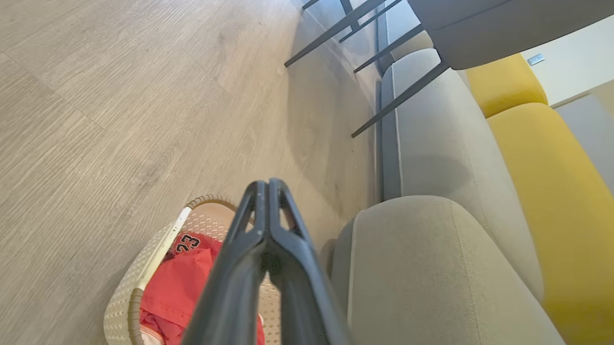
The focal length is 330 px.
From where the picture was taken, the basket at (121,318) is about 0.341 m away.
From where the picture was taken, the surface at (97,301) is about 0.421 m away.
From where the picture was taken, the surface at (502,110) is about 2.019 m away.
